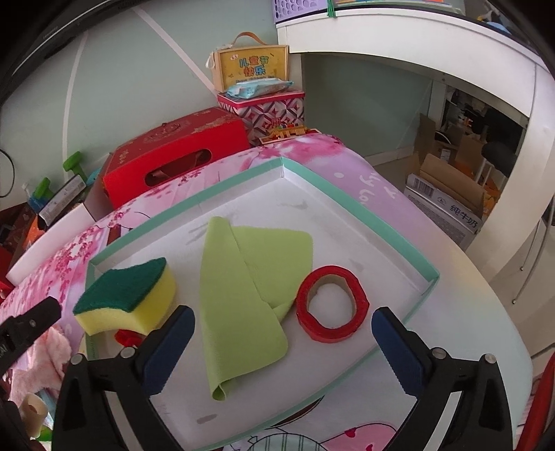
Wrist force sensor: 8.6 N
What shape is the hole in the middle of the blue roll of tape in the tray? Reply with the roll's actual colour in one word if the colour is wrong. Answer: Red
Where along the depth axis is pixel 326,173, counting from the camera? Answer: About 28.4 centimeters
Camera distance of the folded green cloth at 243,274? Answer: About 18.4 centimeters
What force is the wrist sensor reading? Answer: The wrist force sensor reads 8.6 N.
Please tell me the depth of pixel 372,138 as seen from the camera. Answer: About 98.2 centimeters
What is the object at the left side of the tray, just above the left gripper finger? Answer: A yellow and green sponge
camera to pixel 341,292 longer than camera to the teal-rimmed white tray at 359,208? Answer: No
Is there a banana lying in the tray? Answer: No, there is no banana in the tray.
